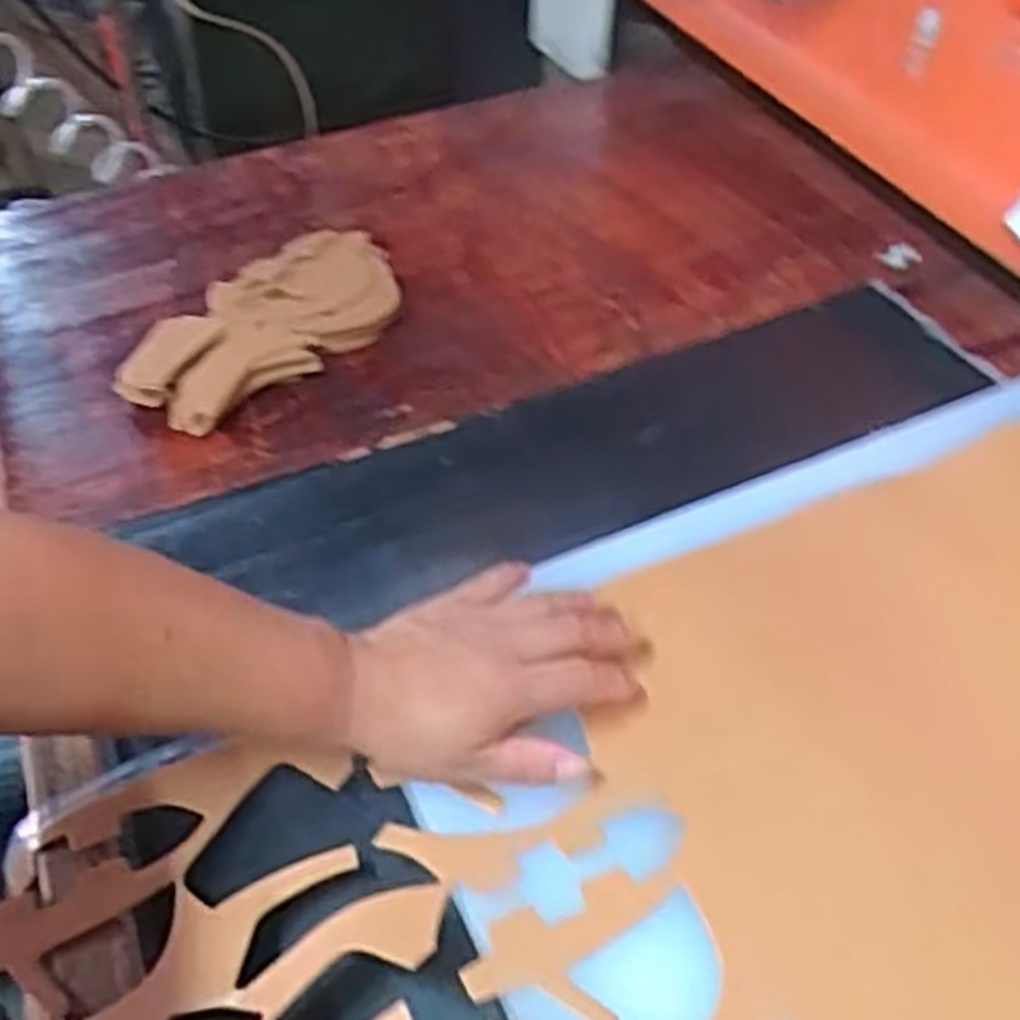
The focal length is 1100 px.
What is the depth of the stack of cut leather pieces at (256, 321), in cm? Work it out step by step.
Edges: (122, 399), (386, 253)
Real size ≈ 21.6 cm
Size in the image = √((386 − 122)² + (399 − 253)²) = 302 px
Distance from the camera = focal length × real size / size in the image = 1100 × 21.6 / 302 = 78.7 cm
